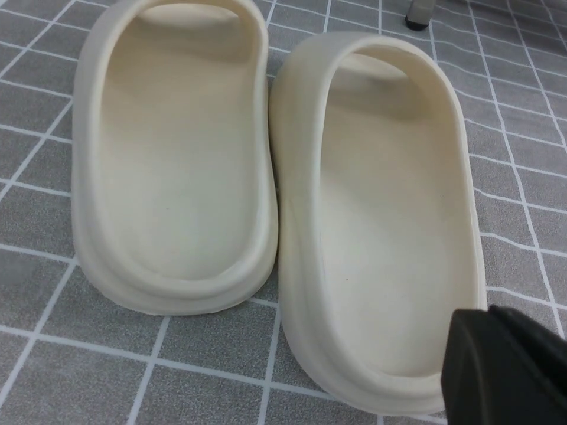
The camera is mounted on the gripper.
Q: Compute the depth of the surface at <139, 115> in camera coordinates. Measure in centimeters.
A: 29.1
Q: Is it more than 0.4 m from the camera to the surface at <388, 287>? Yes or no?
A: no
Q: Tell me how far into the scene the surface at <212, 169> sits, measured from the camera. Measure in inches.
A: 10.6
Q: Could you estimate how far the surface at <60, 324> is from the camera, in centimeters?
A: 21.8
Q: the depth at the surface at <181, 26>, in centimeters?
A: 32.5
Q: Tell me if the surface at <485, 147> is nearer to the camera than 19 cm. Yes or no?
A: no
